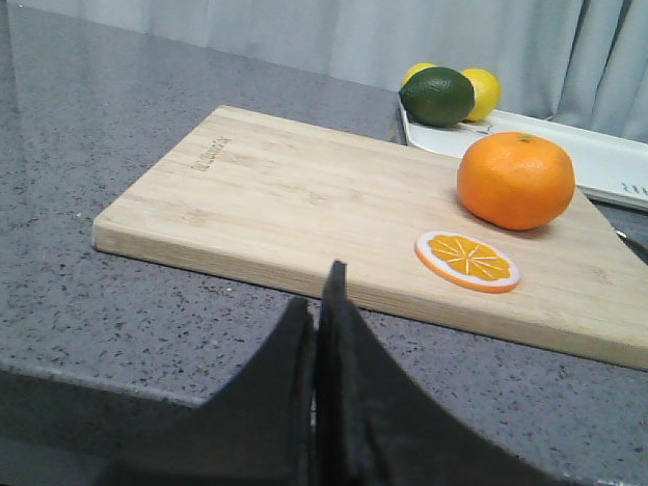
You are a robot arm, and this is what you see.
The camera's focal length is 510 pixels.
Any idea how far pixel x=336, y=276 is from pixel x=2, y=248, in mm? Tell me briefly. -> ~188 millimetres
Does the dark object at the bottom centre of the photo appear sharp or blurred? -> Mostly blurred.
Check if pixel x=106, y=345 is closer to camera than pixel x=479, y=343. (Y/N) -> Y.
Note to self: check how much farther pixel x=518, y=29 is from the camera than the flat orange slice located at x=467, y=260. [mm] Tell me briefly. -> About 421 millimetres.
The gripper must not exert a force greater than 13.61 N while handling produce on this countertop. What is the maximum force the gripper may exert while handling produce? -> The maximum permitted force is 13.61 N.
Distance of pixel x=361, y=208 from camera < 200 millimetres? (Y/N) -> N.
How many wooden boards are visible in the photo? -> One wooden board.
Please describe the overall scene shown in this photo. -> A light wooden board lies on a dark speckled countertop, with a round orange fruit and a flat orange slice on its right side. Behind it is a white tray holding a dark green item and something yellow. Dark, blurred gripper parts are visible at the bottom of the view.
